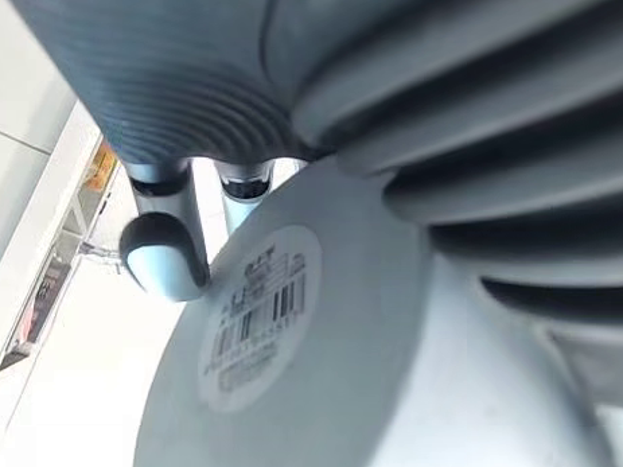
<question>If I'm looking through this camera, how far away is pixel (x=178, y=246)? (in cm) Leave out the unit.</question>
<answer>10.4</answer>
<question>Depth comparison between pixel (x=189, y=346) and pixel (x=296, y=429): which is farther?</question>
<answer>pixel (x=189, y=346)</answer>
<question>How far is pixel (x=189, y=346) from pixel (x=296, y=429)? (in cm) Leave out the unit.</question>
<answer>5.0</answer>
